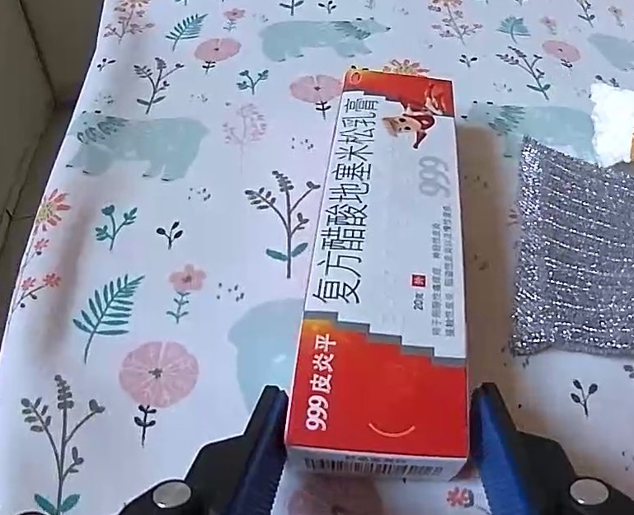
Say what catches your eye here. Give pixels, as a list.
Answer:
- silver mesh scouring cloth (627, 264)

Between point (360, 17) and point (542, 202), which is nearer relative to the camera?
point (542, 202)

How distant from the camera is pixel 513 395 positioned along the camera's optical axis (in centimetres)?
12.9

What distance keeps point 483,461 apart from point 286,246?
9.0 cm

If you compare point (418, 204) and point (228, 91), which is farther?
point (228, 91)

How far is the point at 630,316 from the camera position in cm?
13.2

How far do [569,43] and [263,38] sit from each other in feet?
0.545

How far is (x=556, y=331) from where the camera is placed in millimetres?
136

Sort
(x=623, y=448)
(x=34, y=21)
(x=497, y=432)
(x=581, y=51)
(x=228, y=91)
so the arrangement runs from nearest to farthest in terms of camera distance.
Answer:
(x=497, y=432)
(x=623, y=448)
(x=228, y=91)
(x=581, y=51)
(x=34, y=21)

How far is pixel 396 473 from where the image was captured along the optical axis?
0.113m

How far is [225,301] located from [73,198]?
0.074 meters

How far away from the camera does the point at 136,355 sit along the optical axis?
5.50 inches

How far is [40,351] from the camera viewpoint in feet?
0.445

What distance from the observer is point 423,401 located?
107 millimetres

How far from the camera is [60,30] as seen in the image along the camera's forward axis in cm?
84.1

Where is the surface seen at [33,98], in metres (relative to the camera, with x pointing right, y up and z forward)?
(-0.573, 0.314, 0.866)

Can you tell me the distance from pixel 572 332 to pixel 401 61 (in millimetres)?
149

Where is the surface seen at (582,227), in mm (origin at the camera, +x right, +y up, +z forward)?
(89, 11, 155)
